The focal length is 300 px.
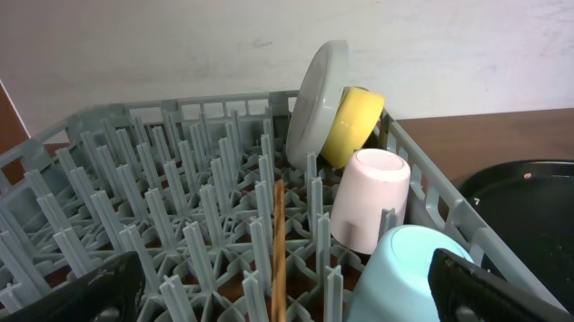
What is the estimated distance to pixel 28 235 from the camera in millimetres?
341

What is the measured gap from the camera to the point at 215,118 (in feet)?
1.728

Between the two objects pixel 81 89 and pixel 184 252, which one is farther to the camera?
pixel 81 89

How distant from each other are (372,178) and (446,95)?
1.481ft

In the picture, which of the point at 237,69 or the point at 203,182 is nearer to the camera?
the point at 203,182

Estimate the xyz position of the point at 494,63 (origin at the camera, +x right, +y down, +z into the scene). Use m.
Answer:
(0.407, -0.192, 0.571)

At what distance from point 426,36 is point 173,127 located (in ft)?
1.613

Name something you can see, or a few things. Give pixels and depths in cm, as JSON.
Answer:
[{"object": "plate", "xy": [317, 102], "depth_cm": 32.7}]

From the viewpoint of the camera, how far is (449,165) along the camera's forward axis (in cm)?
45.0

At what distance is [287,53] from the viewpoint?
1.837 feet

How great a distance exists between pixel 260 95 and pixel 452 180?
0.331 meters

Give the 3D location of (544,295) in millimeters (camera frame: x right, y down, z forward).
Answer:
(136, 71, 153)

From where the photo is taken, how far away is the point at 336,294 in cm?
18.8

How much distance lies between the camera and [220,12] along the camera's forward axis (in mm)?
527

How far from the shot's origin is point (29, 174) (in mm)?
356

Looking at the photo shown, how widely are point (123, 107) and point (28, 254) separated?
0.281 meters

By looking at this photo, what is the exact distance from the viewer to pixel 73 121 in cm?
47.1

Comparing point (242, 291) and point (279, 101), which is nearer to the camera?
point (242, 291)
